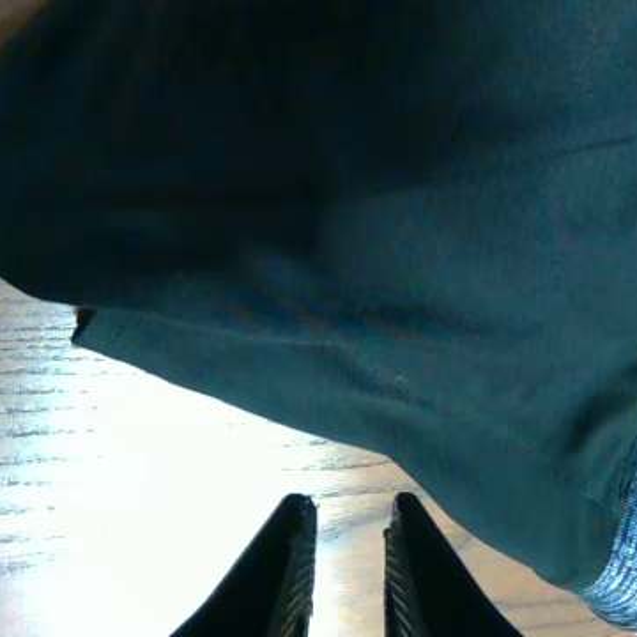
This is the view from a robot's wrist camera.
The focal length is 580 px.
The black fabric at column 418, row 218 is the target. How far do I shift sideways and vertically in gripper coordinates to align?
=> 2.1 cm right; 2.9 cm up
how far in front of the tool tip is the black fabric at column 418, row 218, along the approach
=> 7.9 cm
